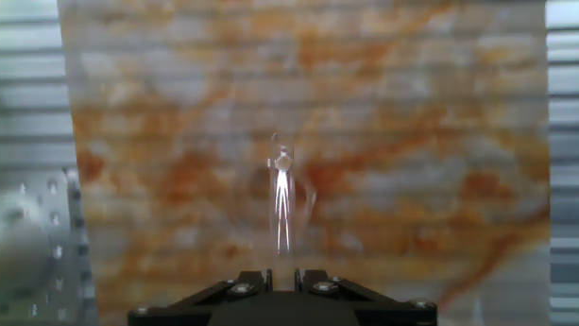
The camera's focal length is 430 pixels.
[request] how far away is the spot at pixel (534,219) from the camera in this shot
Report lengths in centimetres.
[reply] approximately 54.4 centimeters
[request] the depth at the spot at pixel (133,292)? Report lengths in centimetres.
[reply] approximately 62.2 centimeters
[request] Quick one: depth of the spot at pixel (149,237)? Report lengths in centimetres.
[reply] approximately 59.6 centimeters
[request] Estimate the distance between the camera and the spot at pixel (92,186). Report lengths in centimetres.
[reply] approximately 58.2 centimeters
